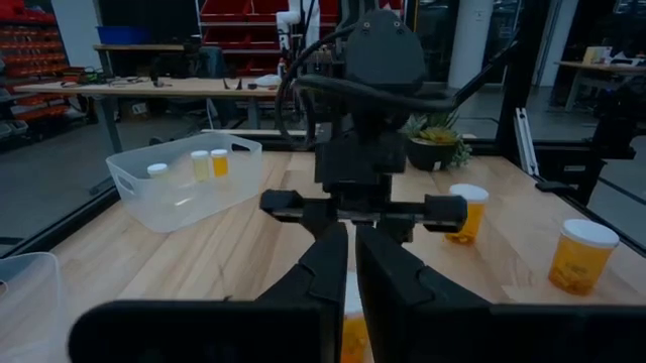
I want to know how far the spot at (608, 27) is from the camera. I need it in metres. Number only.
4.539

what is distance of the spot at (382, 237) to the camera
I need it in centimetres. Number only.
9.2

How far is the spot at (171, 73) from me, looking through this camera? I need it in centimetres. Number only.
320.8

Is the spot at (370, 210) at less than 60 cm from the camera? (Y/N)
Y.

